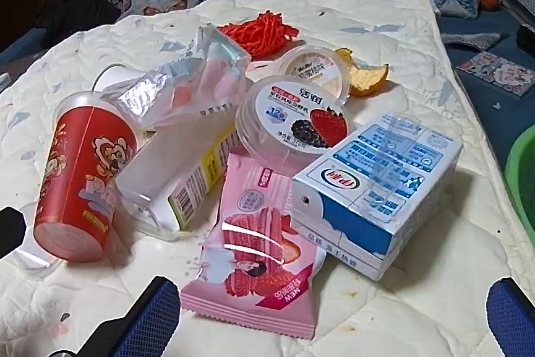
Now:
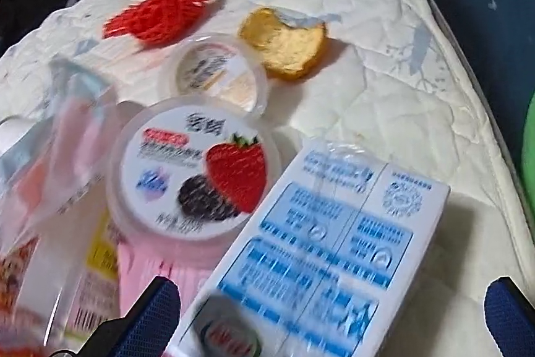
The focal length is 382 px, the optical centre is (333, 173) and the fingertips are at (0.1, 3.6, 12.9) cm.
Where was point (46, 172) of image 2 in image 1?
[197, 87]
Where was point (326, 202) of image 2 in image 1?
[395, 135]
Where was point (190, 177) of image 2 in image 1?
[300, 119]
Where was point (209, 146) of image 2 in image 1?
[313, 108]
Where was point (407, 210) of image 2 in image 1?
[439, 146]
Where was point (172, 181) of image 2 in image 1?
[288, 117]
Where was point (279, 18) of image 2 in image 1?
[351, 59]
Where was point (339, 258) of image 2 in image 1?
[403, 157]
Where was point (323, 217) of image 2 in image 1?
[393, 140]
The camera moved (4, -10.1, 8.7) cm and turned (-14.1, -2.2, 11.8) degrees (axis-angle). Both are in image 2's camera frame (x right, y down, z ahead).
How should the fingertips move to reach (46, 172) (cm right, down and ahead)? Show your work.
Match in image 1: (197, 87)
Lens distortion: significant, but it mostly cancels in the depth
Without the rotation = (197, 87) rotated by (14.1, 2.2, -11.8) degrees = (177, 15)
Parallax in y = 15 - 172 = -157 px
Pixels from centre = 15 - 173 = -158 px
Depth = (focal length * move down - pixels from centre * move ahead) / parallax = (382 * (-10.1) - (-158) * 8.7) / (-157) = (-3858.2 - (-1374.6)) / (-157) = -2483.6 / (-157) = 15.8 cm
Right of the camera: about -14.9 cm
Down from the camera: about 0.0 cm
From the fingertips = (right, down, depth) - fingertips = (-14.9, 0.0, 15.8) - (0.1, 3.6, 12.9) = (-15.0, -3.6, 2.9) cm
Between the fingers? no
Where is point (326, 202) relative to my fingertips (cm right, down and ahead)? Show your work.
Match in image 1: (395, 135)
Lens distortion: small
Without the rotation = (395, 135) rotated by (14.1, 2.2, -11.8) degrees = (395, 21)
Parallax in y = 21 - 202 = -181 px
Pixels from centre = 21 - 173 = -152 px
Depth = (focal length * move down - pixels from centre * move ahead) / parallax = (382 * (-10.1) - (-152) * 8.7) / (-181) = (-3858.2 - (-1322.4)) / (-181) = -2535.8 / (-181) = 14.0 cm
Right of the camera = (x - centre x) * depth / focal length = (326 - 333) * 14.0 / 382 = -0.3 cm
Down from the camera = (y - centre y) * depth / focal length = (202 - 173) * 14.0 / 382 = 1.1 cm
From the fingertips = (right, down, depth) - fingertips = (-0.3, 1.1, 14.0) - (0.1, 3.6, 12.9) = (-0.4, -2.5, 1.1) cm
Between the fingers? no
